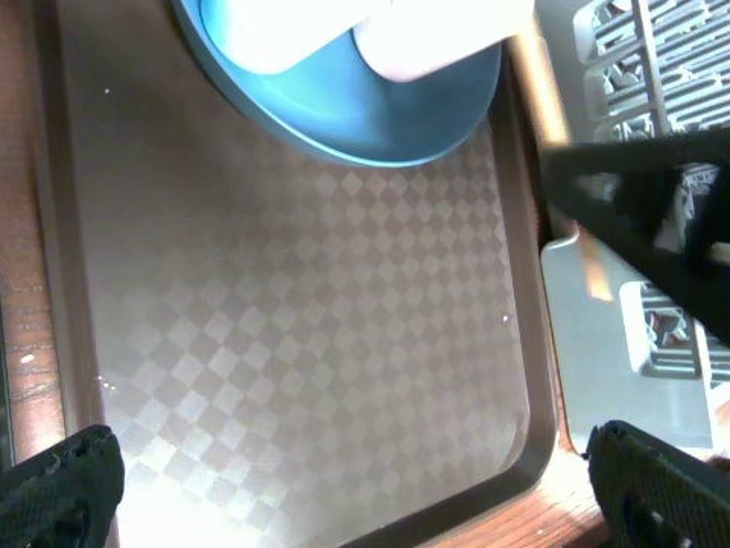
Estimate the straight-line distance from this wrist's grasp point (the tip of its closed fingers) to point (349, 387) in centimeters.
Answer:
18.8

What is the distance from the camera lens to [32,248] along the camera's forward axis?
8.04 inches

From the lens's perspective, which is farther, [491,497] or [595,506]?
[595,506]

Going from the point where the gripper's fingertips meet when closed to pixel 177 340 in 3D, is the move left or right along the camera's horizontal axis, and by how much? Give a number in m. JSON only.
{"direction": "left", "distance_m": 0.086}

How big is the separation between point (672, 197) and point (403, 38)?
0.553 feet

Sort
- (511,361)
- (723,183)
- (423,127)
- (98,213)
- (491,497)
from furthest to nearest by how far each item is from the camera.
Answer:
(511,361) → (491,497) → (423,127) → (98,213) → (723,183)

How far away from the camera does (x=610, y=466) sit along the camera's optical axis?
8.8cm

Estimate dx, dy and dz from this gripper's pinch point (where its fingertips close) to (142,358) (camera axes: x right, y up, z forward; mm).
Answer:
(-99, -5, 127)

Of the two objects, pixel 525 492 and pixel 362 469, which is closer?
pixel 362 469

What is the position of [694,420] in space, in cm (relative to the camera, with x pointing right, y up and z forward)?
(20.6, -9.2, 31.3)

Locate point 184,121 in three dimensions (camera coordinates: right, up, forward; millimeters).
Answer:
(-90, 76, 244)

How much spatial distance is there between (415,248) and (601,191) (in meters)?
0.160

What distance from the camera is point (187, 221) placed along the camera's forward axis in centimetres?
24.0

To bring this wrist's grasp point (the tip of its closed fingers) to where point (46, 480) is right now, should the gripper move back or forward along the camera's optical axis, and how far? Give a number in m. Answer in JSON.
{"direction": "back", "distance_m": 0.021}

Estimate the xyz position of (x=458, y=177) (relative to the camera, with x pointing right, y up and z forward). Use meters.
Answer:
(0.064, 0.067, 0.343)

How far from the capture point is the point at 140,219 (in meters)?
0.228

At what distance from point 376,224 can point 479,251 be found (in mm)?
88

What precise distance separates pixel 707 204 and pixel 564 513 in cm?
30.5

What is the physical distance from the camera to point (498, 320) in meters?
0.350

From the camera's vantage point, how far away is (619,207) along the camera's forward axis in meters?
0.163

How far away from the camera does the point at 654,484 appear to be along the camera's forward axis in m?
0.074

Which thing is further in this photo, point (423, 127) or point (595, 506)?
point (595, 506)

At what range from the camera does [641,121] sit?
32.0cm

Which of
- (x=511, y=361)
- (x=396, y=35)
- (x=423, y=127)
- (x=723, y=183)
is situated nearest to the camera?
(x=723, y=183)

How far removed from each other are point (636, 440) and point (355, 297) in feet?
0.695

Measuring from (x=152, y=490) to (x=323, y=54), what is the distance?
24.9 centimetres

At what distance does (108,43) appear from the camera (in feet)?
0.748
